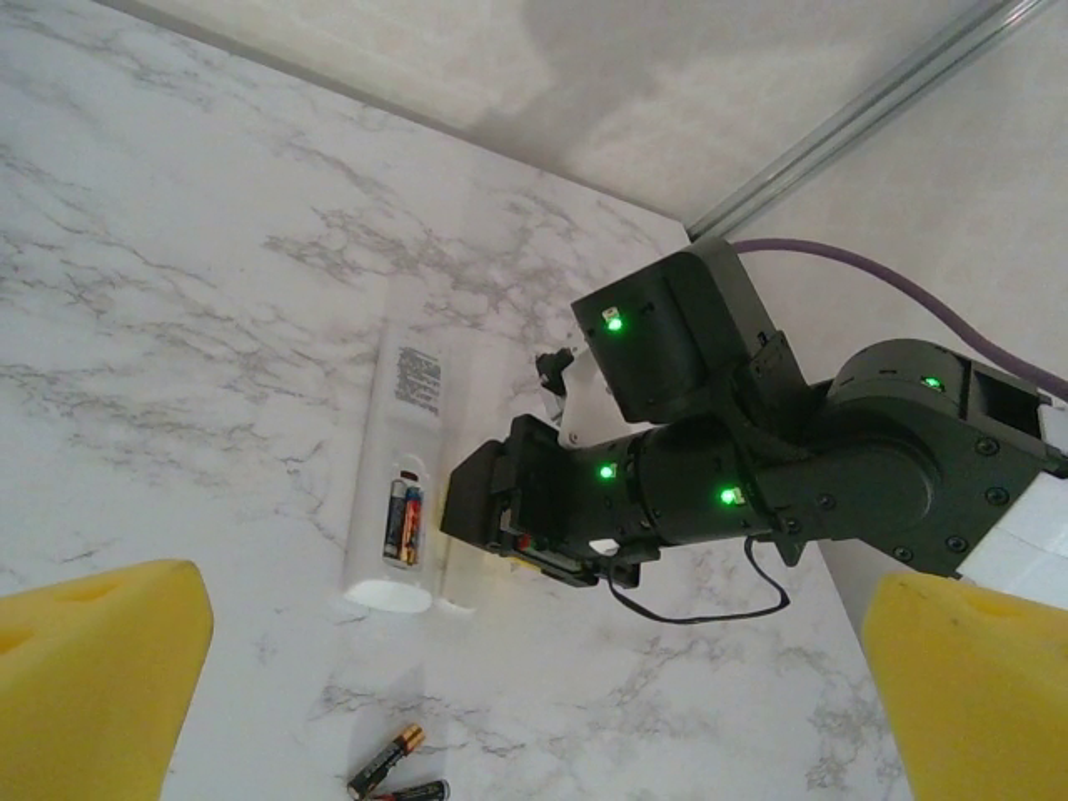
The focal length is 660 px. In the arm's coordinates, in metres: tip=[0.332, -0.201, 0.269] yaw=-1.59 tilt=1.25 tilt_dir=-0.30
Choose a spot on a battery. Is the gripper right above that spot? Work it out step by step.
Battery: at (409, 735)
Where the gripper would land: (133, 765)
Offset right in the image ≈ 0.119 m
Offset up in the image ≈ 0.023 m
Image right, in the arm's axes = (cos(yaw), sin(yaw)) = (cos(-1.59), sin(-1.59)) = (-0.019, -1.000)
Image up, in the arm's axes = (-sin(yaw), cos(yaw)) = (1.000, -0.019)
Move = offset right * image right + offset up * image up = 0.119 * (-0.019, -1.000) + 0.023 * (1.000, -0.019) = (0.021, -0.119) m
Target = tip + move = (0.332, -0.201) + (0.021, -0.119) = (0.353, -0.320) m
Length of the move = sqrt(0.021^2 + (-0.119)^2) = 0.121 m
Lined up (within 0.02 m)? 0.121 >= 0.02, so no
